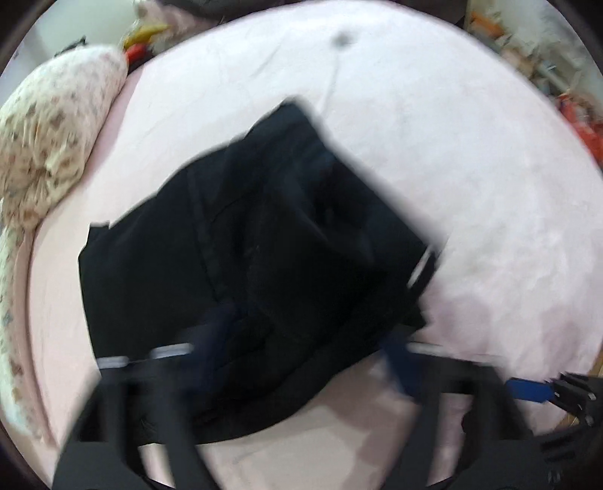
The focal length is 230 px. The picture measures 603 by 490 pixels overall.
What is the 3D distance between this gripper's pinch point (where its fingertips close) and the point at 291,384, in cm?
5.7

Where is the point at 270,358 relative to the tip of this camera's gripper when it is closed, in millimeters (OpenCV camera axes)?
(-18, 39, 11)

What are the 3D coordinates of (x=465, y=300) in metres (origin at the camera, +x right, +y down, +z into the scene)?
(0.148, 0.047, 0.163)

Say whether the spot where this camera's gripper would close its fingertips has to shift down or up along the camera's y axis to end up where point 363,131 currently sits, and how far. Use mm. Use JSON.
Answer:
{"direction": "up", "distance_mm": 172}

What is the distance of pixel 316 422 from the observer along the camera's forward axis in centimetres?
14.7

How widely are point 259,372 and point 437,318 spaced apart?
147mm

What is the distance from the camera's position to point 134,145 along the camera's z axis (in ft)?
1.08

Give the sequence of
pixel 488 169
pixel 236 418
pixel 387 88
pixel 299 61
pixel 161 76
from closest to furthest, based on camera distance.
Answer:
pixel 236 418
pixel 488 169
pixel 387 88
pixel 299 61
pixel 161 76

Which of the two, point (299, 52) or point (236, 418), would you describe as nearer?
point (236, 418)

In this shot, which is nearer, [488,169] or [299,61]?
[488,169]

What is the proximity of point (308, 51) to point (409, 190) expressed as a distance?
1.296 ft

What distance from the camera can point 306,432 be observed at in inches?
5.69

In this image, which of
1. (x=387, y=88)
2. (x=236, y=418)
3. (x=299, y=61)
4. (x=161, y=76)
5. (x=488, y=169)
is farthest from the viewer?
(x=161, y=76)

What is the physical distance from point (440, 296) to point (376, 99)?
0.27 metres

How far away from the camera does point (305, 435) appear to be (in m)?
0.14

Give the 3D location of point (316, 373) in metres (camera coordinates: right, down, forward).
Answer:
(0.012, 0.082, 0.136)

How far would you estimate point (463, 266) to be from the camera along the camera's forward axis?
0.17 metres

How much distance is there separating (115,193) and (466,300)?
48.9 cm

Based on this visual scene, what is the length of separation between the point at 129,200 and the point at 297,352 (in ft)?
1.03

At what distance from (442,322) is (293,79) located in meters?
0.39

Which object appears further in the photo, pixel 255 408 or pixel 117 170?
pixel 117 170

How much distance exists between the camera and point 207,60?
0.42 m

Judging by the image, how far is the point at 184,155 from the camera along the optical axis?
11.00 inches

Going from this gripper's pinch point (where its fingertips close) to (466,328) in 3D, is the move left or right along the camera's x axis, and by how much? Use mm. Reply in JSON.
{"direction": "right", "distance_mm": 146}

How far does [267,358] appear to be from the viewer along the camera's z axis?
0.467 feet

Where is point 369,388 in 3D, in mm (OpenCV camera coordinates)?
(56, 109, 151)

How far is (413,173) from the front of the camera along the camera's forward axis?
213 millimetres
